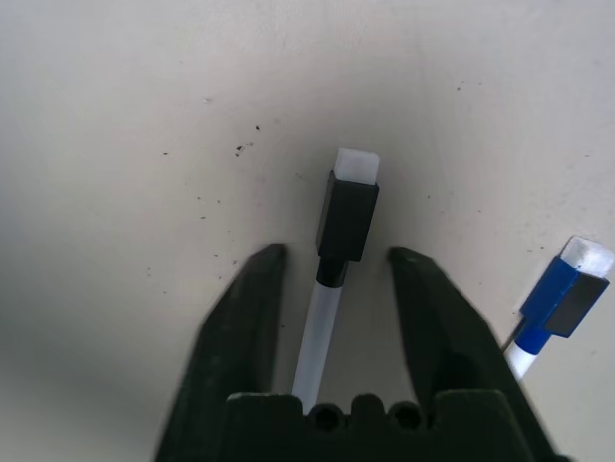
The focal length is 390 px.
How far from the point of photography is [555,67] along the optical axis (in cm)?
10.4

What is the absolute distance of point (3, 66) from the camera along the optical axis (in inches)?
3.73

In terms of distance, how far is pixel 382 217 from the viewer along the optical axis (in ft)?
0.39

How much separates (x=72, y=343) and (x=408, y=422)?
11.7 centimetres

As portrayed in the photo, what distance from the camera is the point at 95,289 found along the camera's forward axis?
0.402 ft

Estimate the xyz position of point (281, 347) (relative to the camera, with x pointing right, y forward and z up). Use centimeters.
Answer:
(-0.9, 13.7, -4.1)

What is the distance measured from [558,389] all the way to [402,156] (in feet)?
0.38

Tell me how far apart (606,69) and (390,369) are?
0.11 m

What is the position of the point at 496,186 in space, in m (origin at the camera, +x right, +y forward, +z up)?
(0.056, 0.117, 0.013)

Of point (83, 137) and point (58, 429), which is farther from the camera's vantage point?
point (58, 429)

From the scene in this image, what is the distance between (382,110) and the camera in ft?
0.35

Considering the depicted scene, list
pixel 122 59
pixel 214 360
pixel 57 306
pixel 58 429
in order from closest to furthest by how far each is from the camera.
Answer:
pixel 214 360, pixel 122 59, pixel 57 306, pixel 58 429

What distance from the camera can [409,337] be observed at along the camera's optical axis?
0.10 meters

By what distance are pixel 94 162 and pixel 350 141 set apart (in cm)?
7.1

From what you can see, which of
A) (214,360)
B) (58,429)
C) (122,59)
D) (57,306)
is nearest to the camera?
(214,360)

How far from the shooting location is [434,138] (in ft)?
0.36

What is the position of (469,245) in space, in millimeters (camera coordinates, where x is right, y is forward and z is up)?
(51, 124, -5)

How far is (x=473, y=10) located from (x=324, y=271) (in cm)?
8.0

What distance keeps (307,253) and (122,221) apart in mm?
56

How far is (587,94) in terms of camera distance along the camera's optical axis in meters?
0.11

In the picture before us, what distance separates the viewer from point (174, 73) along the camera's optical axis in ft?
0.32

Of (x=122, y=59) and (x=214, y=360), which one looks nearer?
(x=214, y=360)
